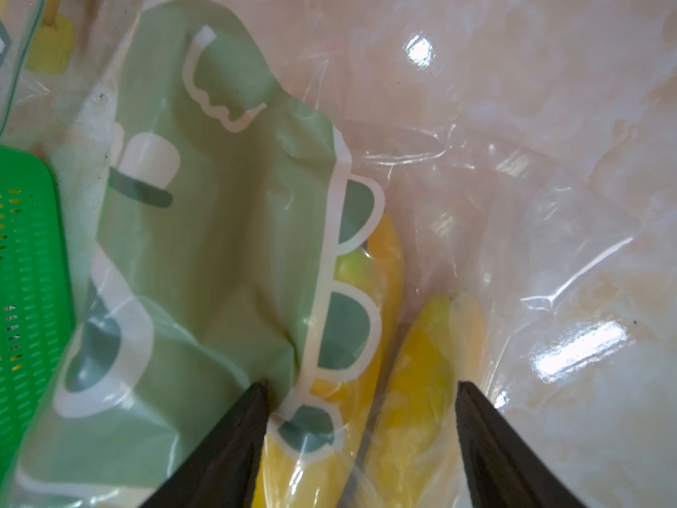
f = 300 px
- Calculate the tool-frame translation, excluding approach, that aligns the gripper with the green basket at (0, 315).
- 0.268 metres to the left, 0.064 metres down
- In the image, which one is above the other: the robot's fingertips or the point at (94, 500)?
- the robot's fingertips
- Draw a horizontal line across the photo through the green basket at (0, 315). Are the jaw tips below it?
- yes
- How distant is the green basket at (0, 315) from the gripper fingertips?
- 0.297 metres
